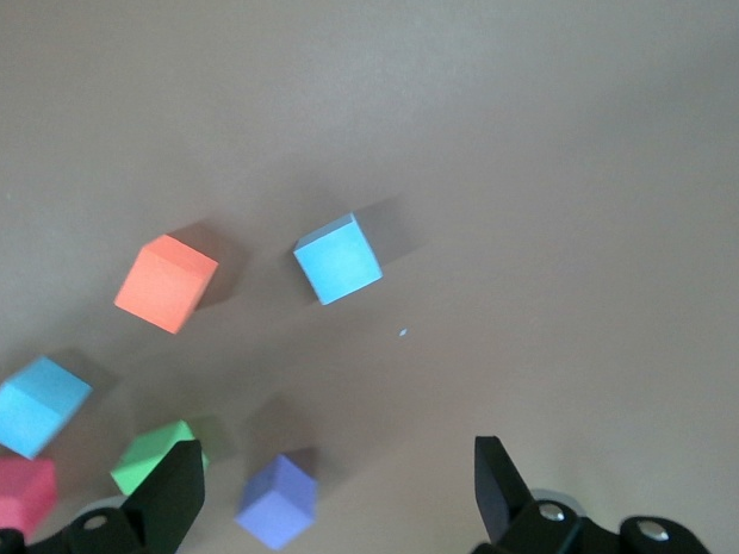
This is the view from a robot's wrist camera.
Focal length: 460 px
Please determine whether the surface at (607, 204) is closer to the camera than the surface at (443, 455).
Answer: Yes.
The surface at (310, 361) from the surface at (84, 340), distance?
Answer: 240mm.
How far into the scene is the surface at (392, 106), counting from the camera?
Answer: 438mm.
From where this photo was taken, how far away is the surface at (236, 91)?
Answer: 425mm.
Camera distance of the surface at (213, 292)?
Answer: 479mm.
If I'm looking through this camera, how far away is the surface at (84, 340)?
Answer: 485mm.
